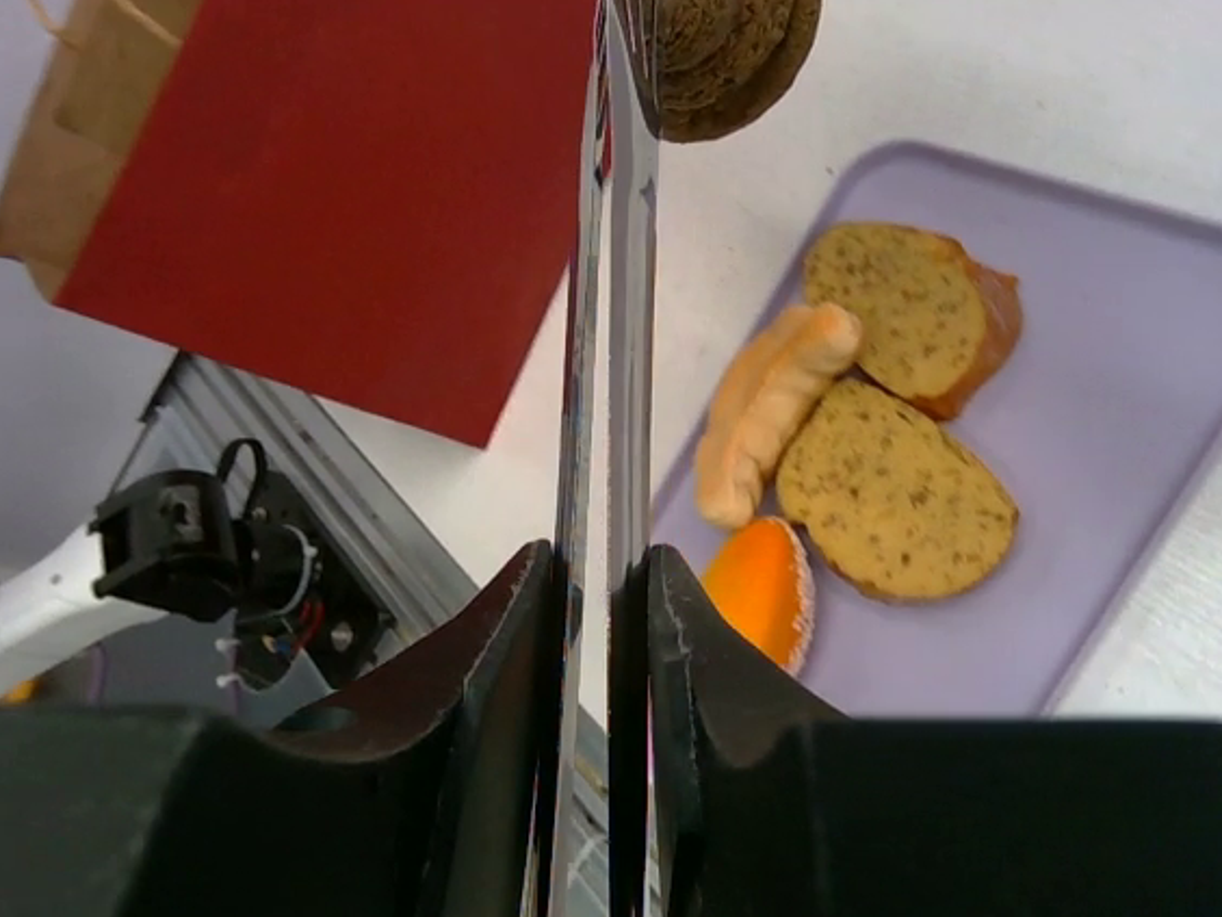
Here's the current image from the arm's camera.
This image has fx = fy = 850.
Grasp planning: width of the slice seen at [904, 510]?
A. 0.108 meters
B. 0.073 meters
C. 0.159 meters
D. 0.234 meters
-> A. 0.108 meters
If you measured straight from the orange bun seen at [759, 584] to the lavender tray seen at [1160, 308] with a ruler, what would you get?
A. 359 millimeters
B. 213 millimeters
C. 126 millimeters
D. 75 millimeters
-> B. 213 millimeters
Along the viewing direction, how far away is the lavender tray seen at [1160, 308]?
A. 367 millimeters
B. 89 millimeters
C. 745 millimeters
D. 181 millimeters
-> A. 367 millimeters
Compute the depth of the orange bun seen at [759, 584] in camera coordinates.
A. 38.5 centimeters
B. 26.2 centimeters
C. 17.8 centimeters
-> A. 38.5 centimeters
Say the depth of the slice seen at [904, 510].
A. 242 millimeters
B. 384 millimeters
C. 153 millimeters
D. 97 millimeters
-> B. 384 millimeters
